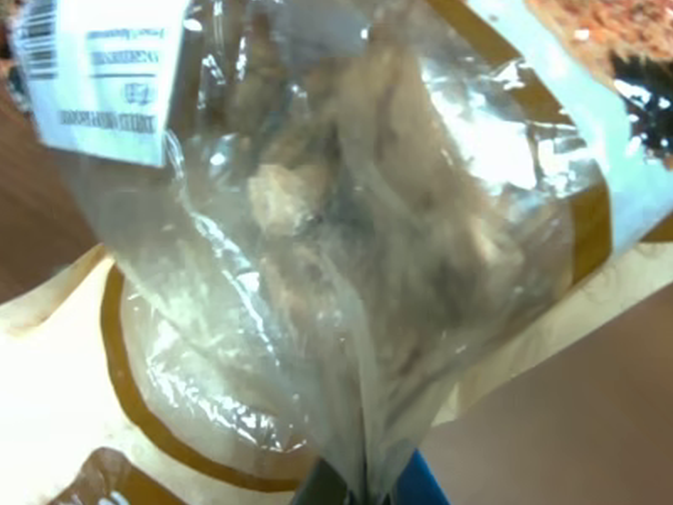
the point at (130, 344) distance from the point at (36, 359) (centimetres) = 4
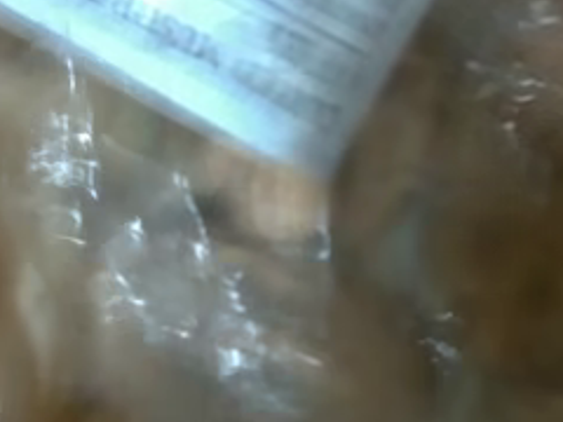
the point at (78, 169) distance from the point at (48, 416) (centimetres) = 5
